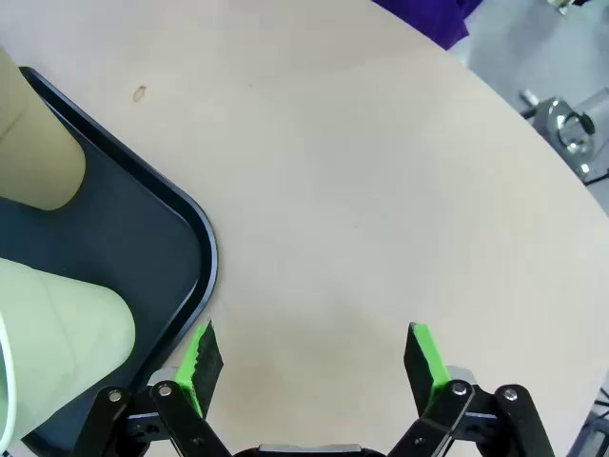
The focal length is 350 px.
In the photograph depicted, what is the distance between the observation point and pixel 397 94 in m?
0.288

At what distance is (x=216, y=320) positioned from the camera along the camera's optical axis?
0.783 ft

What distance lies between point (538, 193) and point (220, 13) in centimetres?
36.3

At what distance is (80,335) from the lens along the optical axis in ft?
0.455

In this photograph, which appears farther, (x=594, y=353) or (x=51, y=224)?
(x=594, y=353)

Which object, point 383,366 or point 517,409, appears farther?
point 383,366

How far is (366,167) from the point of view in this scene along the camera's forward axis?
273 millimetres

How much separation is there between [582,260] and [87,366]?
1.449ft

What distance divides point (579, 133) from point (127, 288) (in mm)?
1587

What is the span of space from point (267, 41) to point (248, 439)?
0.336m

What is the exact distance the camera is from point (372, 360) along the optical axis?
250 mm

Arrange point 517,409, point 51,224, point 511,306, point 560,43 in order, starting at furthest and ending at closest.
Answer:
point 560,43, point 511,306, point 51,224, point 517,409

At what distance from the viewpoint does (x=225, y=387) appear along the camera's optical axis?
23.2 cm

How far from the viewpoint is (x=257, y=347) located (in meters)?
0.240

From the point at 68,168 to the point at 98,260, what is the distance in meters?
0.073

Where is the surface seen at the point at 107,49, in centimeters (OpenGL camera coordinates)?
(-19.7, 18.3, -25.9)

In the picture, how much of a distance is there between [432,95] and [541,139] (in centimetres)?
14.2

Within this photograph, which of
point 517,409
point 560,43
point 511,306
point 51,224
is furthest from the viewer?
point 560,43

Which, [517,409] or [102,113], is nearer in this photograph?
[517,409]

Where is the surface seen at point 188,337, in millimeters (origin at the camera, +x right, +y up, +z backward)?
(-88, -73, -234)

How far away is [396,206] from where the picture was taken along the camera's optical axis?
10.67 inches

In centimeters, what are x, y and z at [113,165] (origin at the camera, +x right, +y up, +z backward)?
(-15.6, 5.7, -24.0)

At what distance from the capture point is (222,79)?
269mm
